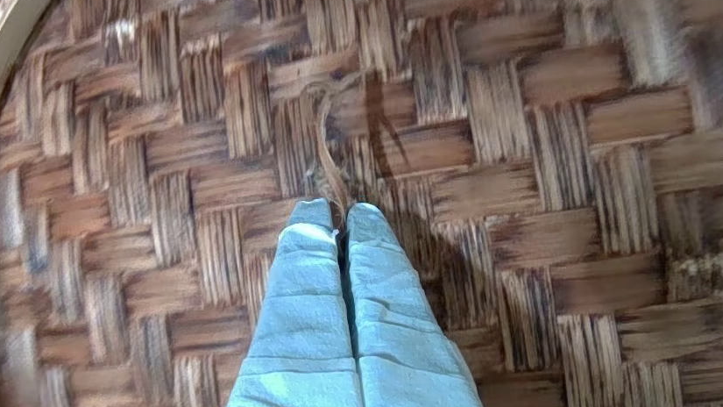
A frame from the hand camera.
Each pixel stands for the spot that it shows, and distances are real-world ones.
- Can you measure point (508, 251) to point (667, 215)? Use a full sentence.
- In the real scene, point (508, 251) and point (667, 215) are separated by 4.4 centimetres, point to point.
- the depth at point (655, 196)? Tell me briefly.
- The distance from the camera to point (655, 196) is 17.0 centimetres.
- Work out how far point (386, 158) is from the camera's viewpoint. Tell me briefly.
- The distance between the lens and point (386, 158) is 17.6 centimetres.
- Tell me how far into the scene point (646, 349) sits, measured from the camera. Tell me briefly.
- Point (646, 349) lies at roughly 16.6 centimetres from the camera.
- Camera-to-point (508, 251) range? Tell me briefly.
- In camera coordinates, point (508, 251) has a depth of 17.1 centimetres.
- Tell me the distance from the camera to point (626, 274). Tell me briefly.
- In camera coordinates, point (626, 274) has a depth of 17.0 centimetres.
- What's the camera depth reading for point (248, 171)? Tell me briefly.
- The range from the camera to point (248, 171) is 18.1 centimetres.
